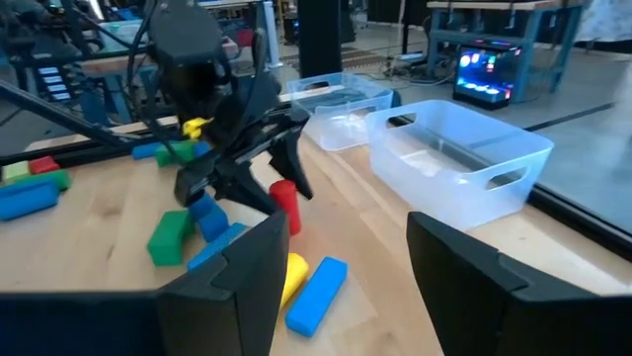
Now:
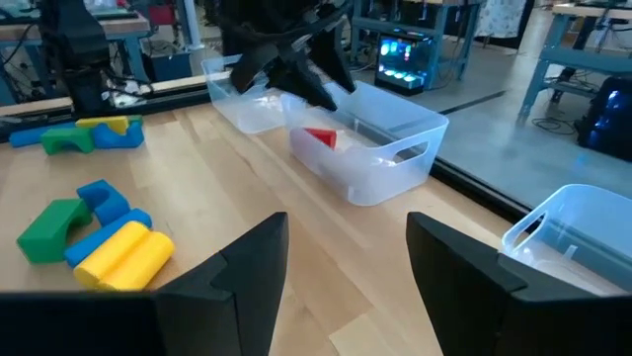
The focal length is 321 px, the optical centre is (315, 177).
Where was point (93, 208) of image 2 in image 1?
[197, 218]
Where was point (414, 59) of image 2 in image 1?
[499, 71]
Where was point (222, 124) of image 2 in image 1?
[305, 141]
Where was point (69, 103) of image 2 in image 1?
[176, 121]
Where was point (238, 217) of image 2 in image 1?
[323, 234]
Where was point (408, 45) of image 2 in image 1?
[492, 56]
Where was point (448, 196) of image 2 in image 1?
[549, 226]
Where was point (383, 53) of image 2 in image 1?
[463, 66]
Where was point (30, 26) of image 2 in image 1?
[146, 55]
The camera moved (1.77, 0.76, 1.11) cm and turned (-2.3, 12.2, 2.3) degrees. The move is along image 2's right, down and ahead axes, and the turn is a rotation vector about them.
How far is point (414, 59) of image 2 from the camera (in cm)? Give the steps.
In image 1: (499, 71)
Lens distortion: small
Corrected for the turn = (499, 71) rotated by (2.3, -12.2, -2.3) degrees = (415, 61)
Parallax in y = 61 - 59 = 2 px, too small to triangulate
Depth by eye ~ 330.3 cm
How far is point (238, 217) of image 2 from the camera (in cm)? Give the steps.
In image 1: (323, 234)
Lens distortion: small
Corrected for the turn = (323, 234) rotated by (2.3, -12.2, -2.3) degrees = (256, 223)
Parallax in x = 256 - 238 = 18 px
Pixels from centre = 256 - 315 = -59 px
Depth = (focal length * move right - pixels from centre * move ahead) / parallax = (321 * 1.77 - (-59) * 1.11) / 18 = (568.17 - (-65.49)) / 18 = 633.66 / 18 = 35.2 cm
